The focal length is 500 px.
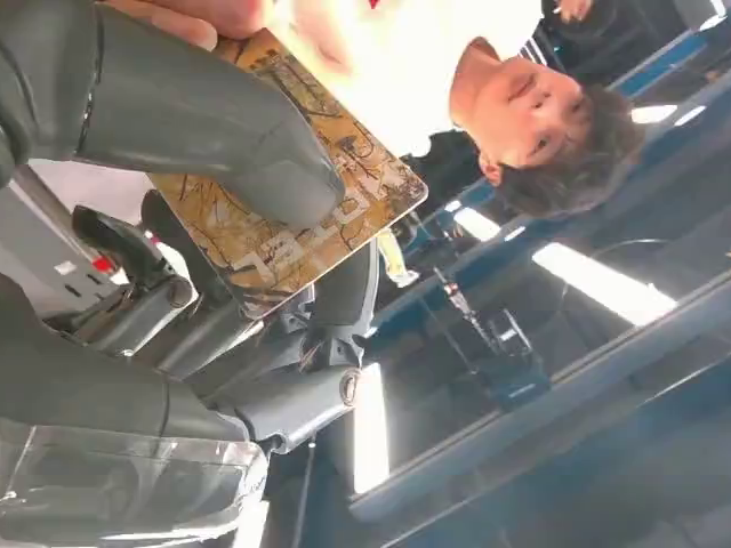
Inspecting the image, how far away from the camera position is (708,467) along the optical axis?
1913 millimetres

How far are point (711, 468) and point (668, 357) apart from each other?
49.4cm

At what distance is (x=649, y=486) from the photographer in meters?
1.993

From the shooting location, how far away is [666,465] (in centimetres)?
201.8

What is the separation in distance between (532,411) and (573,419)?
0.582 feet

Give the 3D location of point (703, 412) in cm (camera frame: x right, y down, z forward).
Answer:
(137.2, 56.8, 210.8)

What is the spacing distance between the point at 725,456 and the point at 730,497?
6.57 inches

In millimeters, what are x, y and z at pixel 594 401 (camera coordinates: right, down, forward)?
(1038, 583, 2326)

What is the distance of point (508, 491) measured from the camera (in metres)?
2.272

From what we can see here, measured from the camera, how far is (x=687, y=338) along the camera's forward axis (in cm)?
223.0

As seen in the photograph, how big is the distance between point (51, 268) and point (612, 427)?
2.165 m

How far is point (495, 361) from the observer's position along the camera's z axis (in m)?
2.256

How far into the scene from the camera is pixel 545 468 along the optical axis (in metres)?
2.220

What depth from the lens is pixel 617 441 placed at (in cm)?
215.4

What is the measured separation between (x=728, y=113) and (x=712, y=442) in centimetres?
246.3

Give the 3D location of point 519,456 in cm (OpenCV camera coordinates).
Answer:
(71.7, 86.0, 237.4)

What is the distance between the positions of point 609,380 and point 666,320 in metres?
0.356

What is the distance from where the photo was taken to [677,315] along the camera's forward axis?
221.2 centimetres
